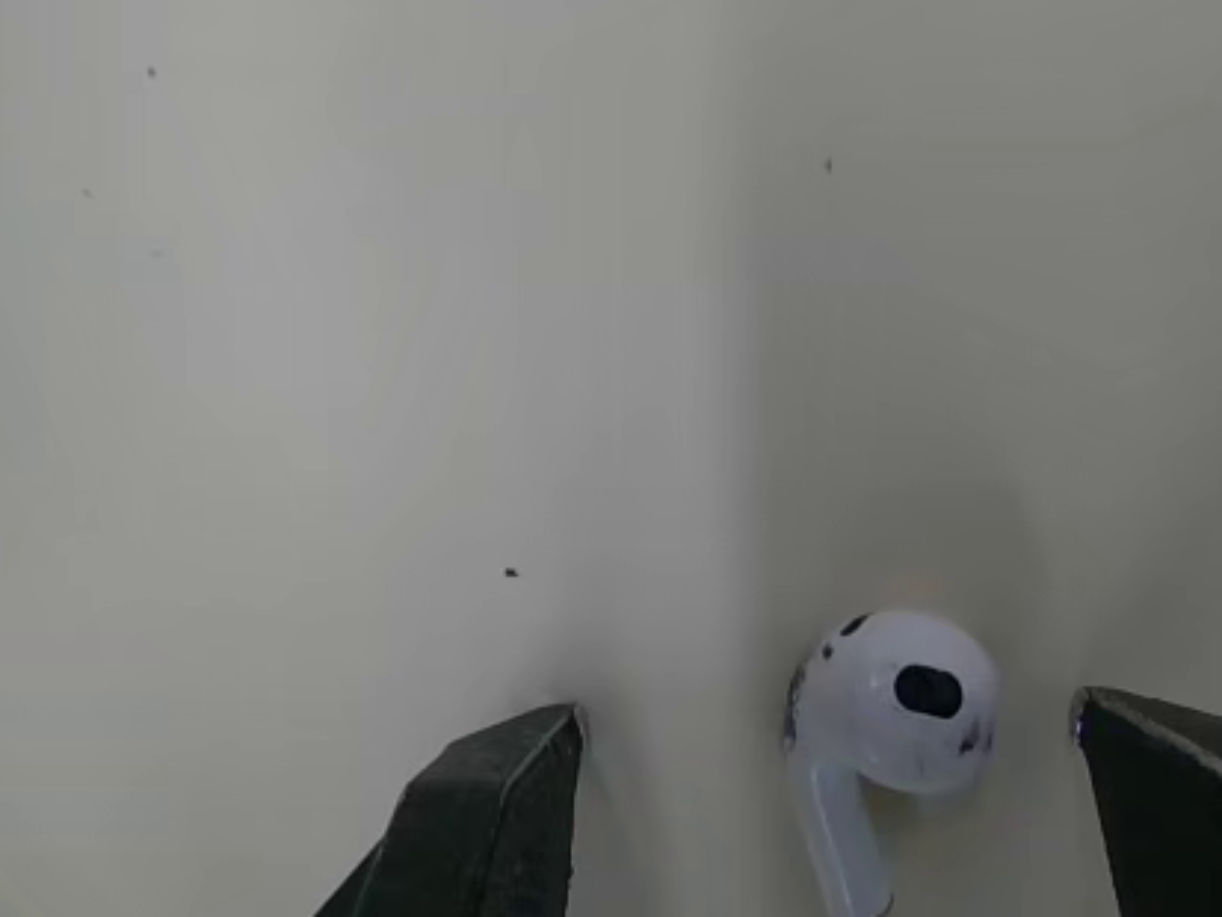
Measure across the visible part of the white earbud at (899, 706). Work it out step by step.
Real size ≈ 2.3 cm
Edge pixels: (805, 842), (958, 624)
Size in the image = √((958 − 805)² + (842 − 624)²) = 266 px
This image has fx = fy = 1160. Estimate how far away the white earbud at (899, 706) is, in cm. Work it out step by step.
Distance from the camera = focal length × real size ÷ size in the image = 1160 × 2.3 ÷ 266 = 10.0 cm
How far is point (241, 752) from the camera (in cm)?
10.4
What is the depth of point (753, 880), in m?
0.107
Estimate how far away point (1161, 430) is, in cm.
9.8
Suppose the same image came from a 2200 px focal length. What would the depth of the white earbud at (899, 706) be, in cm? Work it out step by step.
Distance from the camera = focal length × real size ÷ size in the image = 2200 × 2.3 ÷ 266 = 19.0 cm
